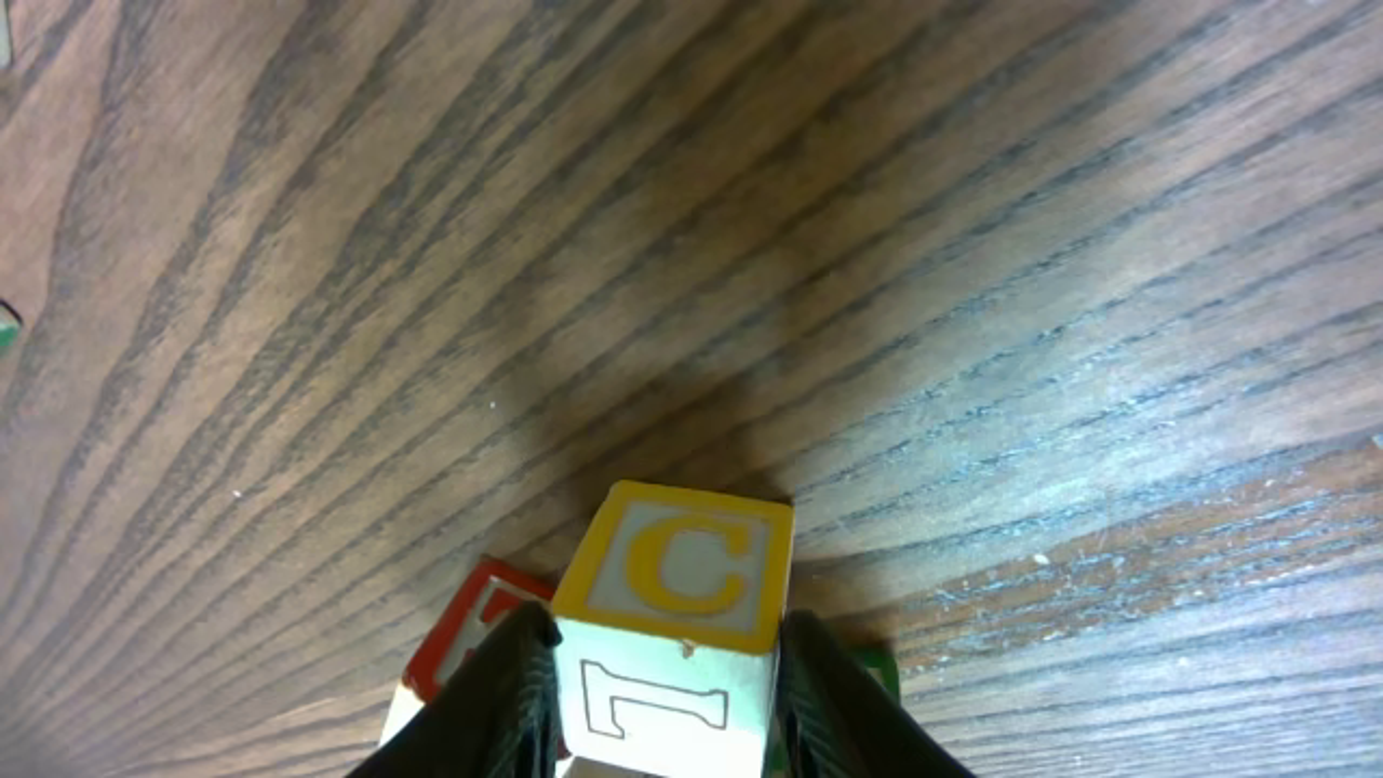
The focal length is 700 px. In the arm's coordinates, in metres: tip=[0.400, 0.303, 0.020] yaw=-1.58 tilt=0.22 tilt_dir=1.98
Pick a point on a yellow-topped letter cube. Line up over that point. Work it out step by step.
Yellow-topped letter cube: pixel (670, 597)
Spot straight below the gripper: (683, 643)
Gap right in the picture ~ -0.001 m
Gap up in the picture ~ 0.008 m
Picture right, in the arm's axes = (cos(yaw), sin(yaw)) = (cos(-1.58), sin(-1.58)) = (-0.009, -1.000)
Picture up, in the arm's axes = (-sin(yaw), cos(yaw)) = (1.000, -0.009)
Move = gap right * picture right + gap up * picture up = -0.001 * (-0.009, -1.000) + 0.008 * (1.000, -0.009) = (0.008, 0.001) m
Goal = tip + move = (0.400, 0.303) + (0.008, 0.001) = (0.408, 0.304) m
Distance to move = sqrt(0.008**2 + 0.001**2) = 0.008 m
Lined up already (within 0.02 m)? 0.008 < 0.02, so yes
